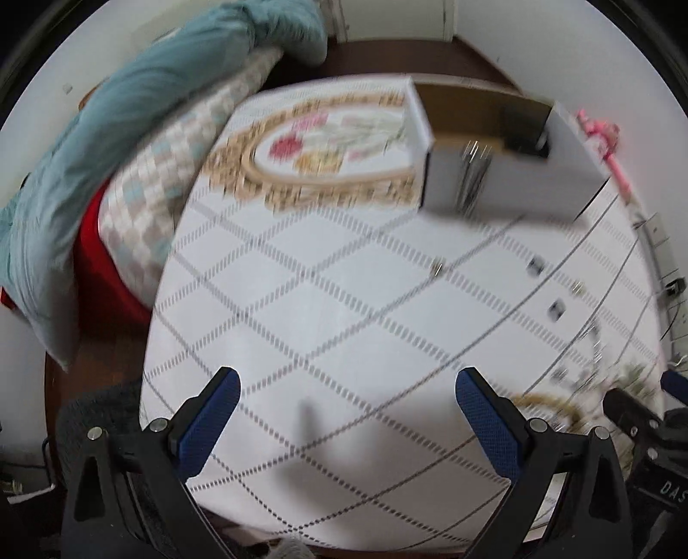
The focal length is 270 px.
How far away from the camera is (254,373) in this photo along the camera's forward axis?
18.7cm

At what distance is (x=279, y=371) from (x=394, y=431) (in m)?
0.093

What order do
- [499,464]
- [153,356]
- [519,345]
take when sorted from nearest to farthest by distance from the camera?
[499,464]
[519,345]
[153,356]

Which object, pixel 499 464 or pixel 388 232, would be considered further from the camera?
pixel 388 232

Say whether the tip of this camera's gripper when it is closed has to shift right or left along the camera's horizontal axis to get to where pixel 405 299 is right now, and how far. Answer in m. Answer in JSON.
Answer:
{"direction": "right", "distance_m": 0.044}

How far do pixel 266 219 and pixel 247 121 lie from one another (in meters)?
0.210

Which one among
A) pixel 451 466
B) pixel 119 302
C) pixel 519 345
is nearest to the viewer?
pixel 451 466

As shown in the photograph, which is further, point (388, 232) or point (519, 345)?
point (388, 232)

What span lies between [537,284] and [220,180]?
344 mm

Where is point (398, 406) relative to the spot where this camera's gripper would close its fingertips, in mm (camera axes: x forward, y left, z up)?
(36, -36, -43)

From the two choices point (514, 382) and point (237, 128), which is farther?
point (237, 128)

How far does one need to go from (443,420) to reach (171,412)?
226 mm

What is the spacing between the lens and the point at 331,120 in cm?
27.8

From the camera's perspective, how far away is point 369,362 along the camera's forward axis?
0.589 ft

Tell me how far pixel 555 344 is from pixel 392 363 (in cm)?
13.7

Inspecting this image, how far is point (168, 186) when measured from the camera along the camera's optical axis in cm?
28.6

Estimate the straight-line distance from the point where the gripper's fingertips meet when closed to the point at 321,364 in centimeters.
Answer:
5.8

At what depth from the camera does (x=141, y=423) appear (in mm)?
177

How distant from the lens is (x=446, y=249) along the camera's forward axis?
200mm

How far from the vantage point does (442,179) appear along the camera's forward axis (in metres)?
0.173

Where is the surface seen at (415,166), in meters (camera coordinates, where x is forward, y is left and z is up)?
(0.216, -0.063, 0.115)

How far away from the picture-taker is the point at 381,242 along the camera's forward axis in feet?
0.686

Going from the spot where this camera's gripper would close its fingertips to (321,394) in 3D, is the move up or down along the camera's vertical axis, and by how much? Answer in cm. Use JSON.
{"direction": "down", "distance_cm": 3.7}

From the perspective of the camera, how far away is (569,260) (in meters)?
0.179

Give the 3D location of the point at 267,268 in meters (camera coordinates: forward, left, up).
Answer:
(0.216, 0.067, 0.020)

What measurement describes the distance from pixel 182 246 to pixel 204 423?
0.756 feet

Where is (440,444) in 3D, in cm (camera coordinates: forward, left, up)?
(15.2, -6.5, -10.5)
